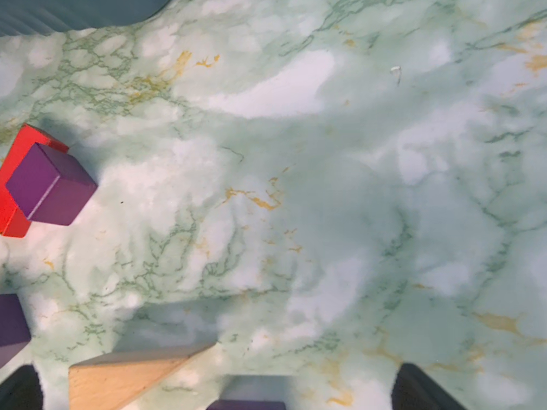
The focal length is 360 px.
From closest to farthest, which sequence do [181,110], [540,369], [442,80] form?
1. [540,369]
2. [442,80]
3. [181,110]

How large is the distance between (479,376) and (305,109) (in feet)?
0.387

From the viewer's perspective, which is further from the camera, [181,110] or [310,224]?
[181,110]

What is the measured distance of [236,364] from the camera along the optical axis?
16.5 centimetres

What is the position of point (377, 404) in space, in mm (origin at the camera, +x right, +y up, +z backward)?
(38, -70, -154)

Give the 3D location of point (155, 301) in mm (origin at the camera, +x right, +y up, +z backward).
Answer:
(-59, -45, -177)

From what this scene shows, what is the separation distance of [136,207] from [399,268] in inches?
5.01

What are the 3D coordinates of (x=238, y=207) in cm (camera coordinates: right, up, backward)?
(-1.7, -0.1, -17.6)

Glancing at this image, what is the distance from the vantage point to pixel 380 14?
0.585ft

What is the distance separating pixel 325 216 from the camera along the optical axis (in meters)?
0.168

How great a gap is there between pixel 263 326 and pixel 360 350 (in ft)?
0.129

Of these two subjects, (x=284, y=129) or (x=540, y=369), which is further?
(x=284, y=129)

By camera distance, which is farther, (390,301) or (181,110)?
(181,110)

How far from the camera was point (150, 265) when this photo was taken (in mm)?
181

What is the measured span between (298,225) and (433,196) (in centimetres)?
5.4

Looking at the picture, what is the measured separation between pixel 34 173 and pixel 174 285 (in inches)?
3.62

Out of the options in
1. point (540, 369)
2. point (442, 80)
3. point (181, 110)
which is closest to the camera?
point (540, 369)

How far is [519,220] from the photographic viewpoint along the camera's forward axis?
15.6 centimetres

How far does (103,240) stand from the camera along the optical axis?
189 millimetres

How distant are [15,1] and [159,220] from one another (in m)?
0.141

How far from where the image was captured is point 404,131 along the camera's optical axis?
16.8 centimetres

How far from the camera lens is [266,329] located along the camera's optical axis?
0.165m

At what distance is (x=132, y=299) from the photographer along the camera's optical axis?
0.180 m
